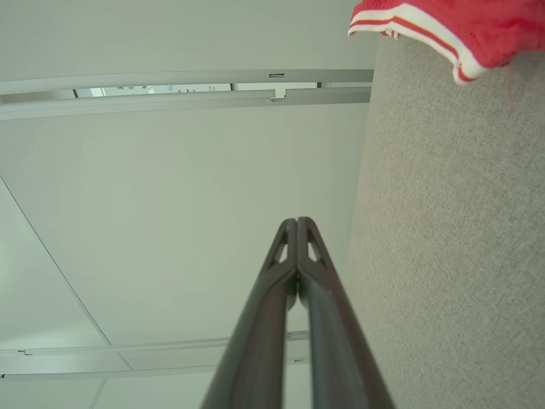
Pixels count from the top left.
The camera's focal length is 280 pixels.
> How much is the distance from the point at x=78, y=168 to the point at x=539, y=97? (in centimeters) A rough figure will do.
91 centimeters
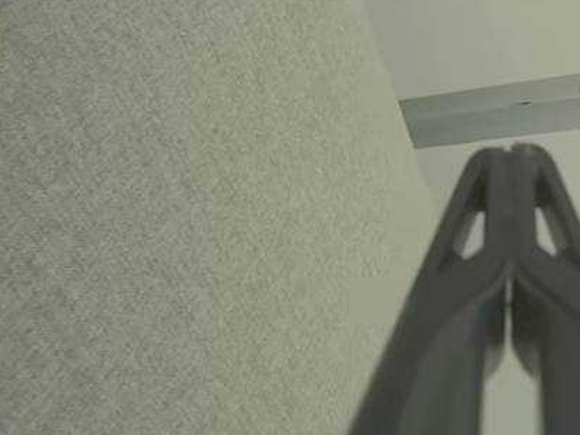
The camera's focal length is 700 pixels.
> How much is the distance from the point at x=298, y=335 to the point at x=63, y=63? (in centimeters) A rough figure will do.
15 centimeters
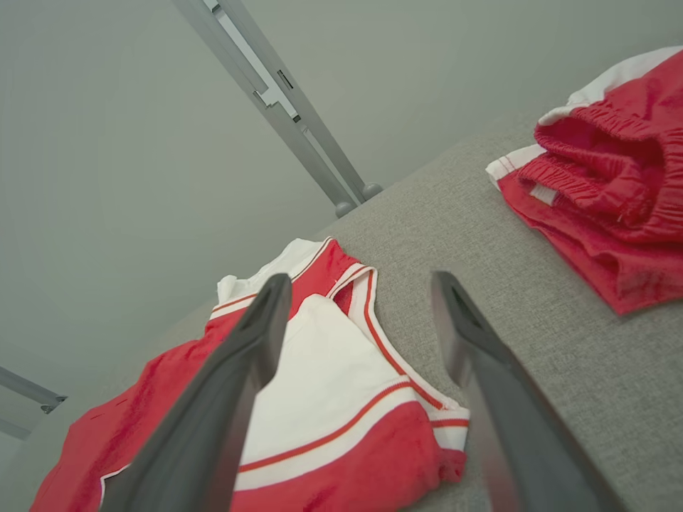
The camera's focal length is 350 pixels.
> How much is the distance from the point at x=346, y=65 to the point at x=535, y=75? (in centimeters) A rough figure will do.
33 centimeters
